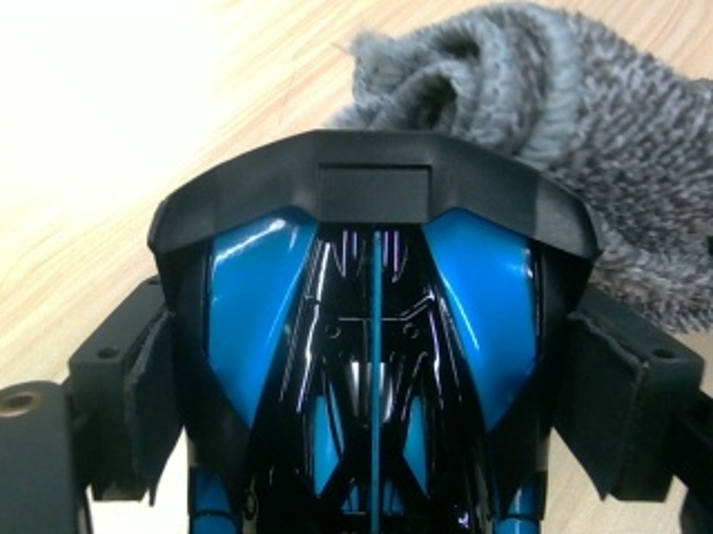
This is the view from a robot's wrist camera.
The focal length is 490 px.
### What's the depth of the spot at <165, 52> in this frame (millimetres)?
271 mm

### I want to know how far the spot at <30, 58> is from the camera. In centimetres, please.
25.9 cm

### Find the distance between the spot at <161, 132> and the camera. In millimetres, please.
244 mm

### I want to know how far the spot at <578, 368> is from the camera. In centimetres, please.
7.8 cm

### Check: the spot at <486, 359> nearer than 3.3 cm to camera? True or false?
false

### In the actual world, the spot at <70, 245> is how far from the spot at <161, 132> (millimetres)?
76 mm

